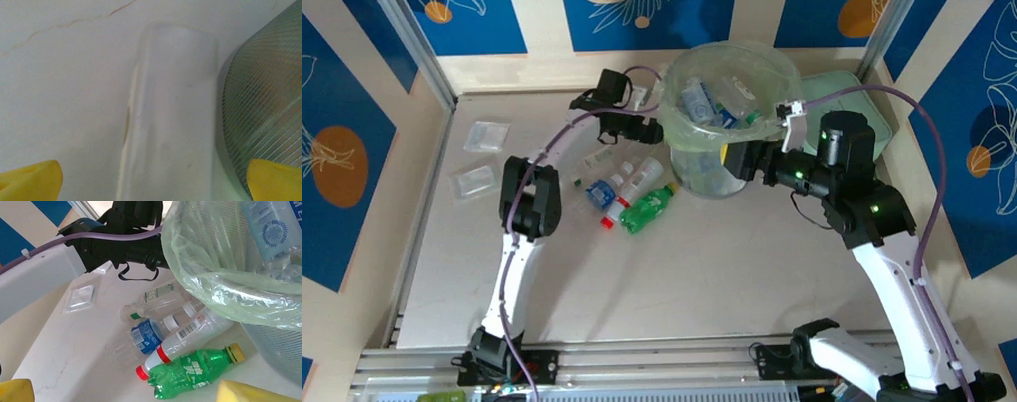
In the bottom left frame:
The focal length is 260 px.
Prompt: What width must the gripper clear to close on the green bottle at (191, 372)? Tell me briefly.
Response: The green bottle at (191, 372): about 55 millimeters.

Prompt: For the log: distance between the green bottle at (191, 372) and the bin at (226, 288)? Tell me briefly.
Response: 258 millimeters

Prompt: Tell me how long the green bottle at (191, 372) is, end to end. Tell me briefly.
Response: Approximately 157 millimeters.

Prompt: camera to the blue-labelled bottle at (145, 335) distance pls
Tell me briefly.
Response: Maybe 498 millimeters.

